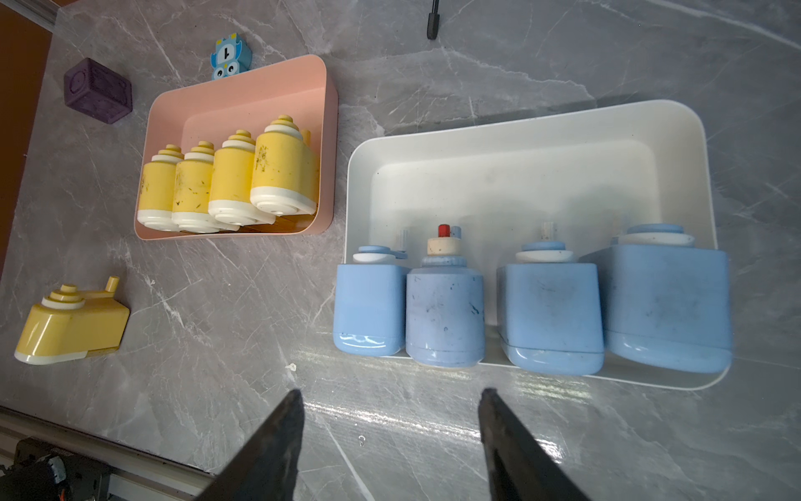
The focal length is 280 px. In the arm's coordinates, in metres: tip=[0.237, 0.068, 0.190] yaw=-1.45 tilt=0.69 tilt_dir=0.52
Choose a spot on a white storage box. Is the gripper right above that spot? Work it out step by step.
White storage box: at (520, 125)
Where the gripper would land: (435, 353)
Gap right in the image ≈ 0.064 m
Gap up in the image ≈ 0.165 m
Image right, in the arm's axes = (cos(yaw), sin(yaw)) = (cos(-1.45), sin(-1.45)) = (0.121, -0.993)
Image up, in the arm's axes = (-sin(yaw), cos(yaw)) = (0.993, 0.121)
Move = gap right × image right + gap up × image up = 0.064 × (0.121, -0.993) + 0.165 × (0.993, 0.121) = (0.172, -0.044) m
New position = tip + move = (0.237, 0.068) + (0.172, -0.044) = (0.409, 0.024) m
Length of the move = √(0.172² + (-0.044)²) = 0.178 m
Lined up (within 0.02 m)? 0.178 ≥ 0.02, so no
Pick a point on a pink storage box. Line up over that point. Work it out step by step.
Pink storage box: at (242, 87)
Where the gripper would land: (435, 353)
Gap right in the image ≈ -0.250 m
Gap up in the image ≈ 0.273 m
Image right, in the arm's axes = (cos(yaw), sin(yaw)) = (cos(-1.45), sin(-1.45)) = (0.121, -0.993)
Image up, in the arm's axes = (-sin(yaw), cos(yaw)) = (0.993, 0.121)
Move = gap right × image right + gap up × image up = -0.250 × (0.121, -0.993) + 0.273 × (0.993, 0.121) = (0.241, 0.281) m
New position = tip + move = (0.237, 0.068) + (0.241, 0.281) = (0.478, 0.349) m
Length of the move = √(0.241² + 0.281²) = 0.370 m
Lined up to begin with (within 0.02 m)? 0.370 ≥ 0.02, so no
